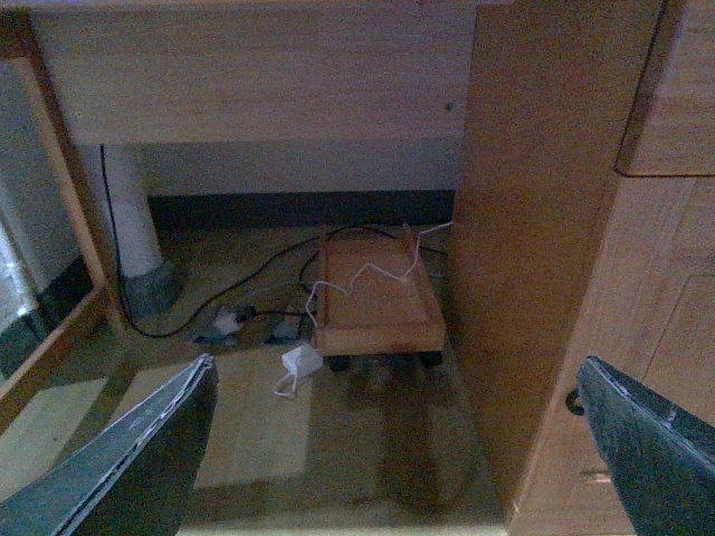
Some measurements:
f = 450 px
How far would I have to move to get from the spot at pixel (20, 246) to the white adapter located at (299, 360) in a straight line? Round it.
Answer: Measured in 3D, the distance from the spot at pixel (20, 246) to the white adapter located at (299, 360) is 0.54 m.
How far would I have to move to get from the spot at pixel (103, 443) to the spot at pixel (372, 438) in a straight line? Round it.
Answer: Measured in 3D, the distance from the spot at pixel (103, 443) to the spot at pixel (372, 438) is 0.73 m.
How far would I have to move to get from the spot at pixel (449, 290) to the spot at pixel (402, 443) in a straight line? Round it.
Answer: Measured in 3D, the distance from the spot at pixel (449, 290) to the spot at pixel (402, 443) is 0.30 m.
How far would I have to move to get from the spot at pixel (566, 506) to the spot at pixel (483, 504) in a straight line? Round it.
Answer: Measured in 3D, the distance from the spot at pixel (566, 506) to the spot at pixel (483, 504) is 0.13 m.
